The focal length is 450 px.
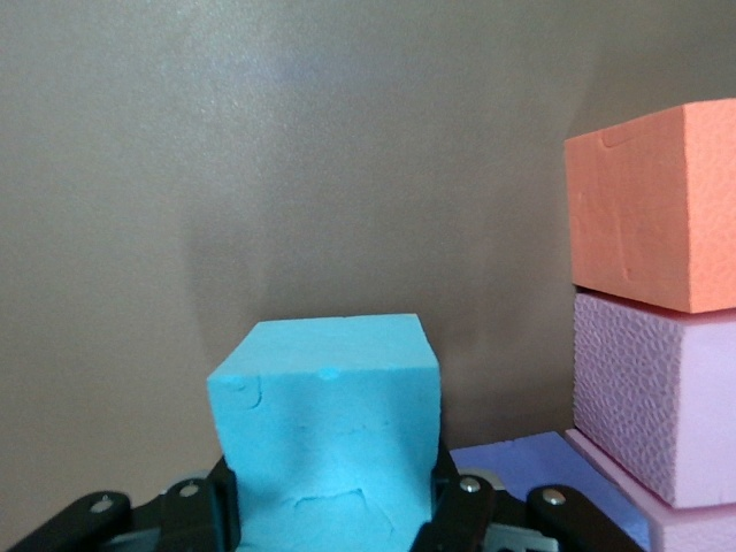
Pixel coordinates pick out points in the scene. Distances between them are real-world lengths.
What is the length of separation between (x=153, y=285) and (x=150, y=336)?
0.068 ft

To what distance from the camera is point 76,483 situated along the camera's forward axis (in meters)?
0.183

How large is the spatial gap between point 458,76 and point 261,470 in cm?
15.5

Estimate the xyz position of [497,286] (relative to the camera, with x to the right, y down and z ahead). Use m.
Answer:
(0.053, 0.004, 0.186)

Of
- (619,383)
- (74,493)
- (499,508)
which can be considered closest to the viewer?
(499,508)

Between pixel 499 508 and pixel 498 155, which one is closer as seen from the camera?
pixel 499 508

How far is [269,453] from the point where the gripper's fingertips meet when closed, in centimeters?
4.8

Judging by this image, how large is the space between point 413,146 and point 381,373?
9.6 centimetres

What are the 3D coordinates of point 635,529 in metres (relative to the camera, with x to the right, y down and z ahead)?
(0.084, 0.080, 0.139)

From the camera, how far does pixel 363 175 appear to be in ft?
0.573

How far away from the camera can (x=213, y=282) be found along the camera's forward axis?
176mm

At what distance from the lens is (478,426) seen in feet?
0.639

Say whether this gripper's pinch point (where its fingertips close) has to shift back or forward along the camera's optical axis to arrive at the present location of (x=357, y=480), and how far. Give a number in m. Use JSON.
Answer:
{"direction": "back", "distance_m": 0.041}

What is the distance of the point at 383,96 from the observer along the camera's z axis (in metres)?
0.171

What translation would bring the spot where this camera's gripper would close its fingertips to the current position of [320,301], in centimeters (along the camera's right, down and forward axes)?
(-1.0, -5.0, 1.7)

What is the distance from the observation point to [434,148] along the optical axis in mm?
176

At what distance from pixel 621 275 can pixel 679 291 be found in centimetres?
2.6

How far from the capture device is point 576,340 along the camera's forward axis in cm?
19.1

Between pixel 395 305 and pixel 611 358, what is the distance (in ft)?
0.277

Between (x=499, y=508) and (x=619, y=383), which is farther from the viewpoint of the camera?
(x=619, y=383)

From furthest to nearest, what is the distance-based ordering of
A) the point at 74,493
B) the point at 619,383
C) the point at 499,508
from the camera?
the point at 74,493
the point at 619,383
the point at 499,508

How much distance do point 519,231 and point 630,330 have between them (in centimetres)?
5.6

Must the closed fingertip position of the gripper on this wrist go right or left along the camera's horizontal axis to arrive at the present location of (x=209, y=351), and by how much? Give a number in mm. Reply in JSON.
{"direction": "left", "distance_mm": 54}

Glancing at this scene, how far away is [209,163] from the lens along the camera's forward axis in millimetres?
169

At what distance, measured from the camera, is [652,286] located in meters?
0.141

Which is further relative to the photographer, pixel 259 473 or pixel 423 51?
pixel 423 51

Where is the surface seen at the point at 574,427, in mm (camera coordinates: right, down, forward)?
(91, 67, 198)
